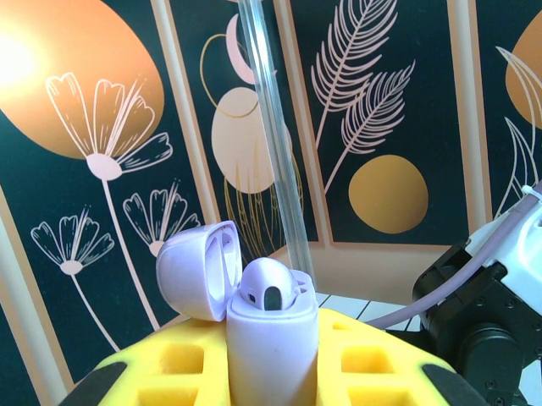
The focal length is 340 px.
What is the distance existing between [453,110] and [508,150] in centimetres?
11.8

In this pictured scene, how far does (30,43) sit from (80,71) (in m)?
0.067

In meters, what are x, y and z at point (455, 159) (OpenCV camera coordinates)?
(0.360, -0.088, 0.645)

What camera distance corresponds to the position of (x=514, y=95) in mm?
563

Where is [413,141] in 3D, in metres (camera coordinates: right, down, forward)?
(0.295, -0.129, 0.681)

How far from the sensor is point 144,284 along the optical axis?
0.577m

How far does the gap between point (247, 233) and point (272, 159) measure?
21.0cm

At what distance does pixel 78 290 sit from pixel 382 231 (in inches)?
24.33

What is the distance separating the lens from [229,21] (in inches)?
30.01

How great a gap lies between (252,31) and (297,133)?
263 mm

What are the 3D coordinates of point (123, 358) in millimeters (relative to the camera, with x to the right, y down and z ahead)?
(-29, 30, 65)

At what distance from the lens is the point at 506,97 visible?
0.570 m

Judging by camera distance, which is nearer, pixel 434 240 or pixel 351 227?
pixel 434 240

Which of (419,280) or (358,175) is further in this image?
(358,175)

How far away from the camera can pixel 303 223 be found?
2.940 feet

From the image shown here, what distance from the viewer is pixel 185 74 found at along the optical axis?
0.660 m

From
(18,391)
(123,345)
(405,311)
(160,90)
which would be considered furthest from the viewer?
(160,90)

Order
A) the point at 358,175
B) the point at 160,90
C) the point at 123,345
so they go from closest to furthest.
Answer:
1. the point at 123,345
2. the point at 160,90
3. the point at 358,175

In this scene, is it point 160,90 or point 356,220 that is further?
point 356,220

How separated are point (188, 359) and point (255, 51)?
840 millimetres

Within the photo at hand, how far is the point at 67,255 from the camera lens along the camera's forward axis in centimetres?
48.3

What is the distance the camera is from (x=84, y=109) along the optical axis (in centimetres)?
50.8

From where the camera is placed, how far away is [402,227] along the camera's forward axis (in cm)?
74.5
